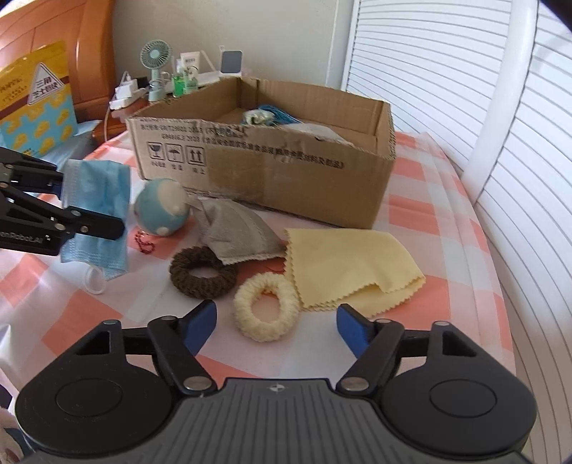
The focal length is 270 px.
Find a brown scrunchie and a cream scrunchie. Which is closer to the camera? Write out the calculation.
Brown scrunchie: pixel (189, 258), depth ≈ 18.2 cm
Cream scrunchie: pixel (261, 331), depth ≈ 15.1 cm
Comparison: 15.1 < 18.2
Closer: cream scrunchie
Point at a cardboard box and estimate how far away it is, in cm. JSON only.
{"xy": [191, 139], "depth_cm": 21.1}
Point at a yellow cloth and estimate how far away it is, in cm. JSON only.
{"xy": [364, 270], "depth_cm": 18.6}
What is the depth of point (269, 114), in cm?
34.0
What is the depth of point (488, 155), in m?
0.277
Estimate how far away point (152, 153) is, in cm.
23.6
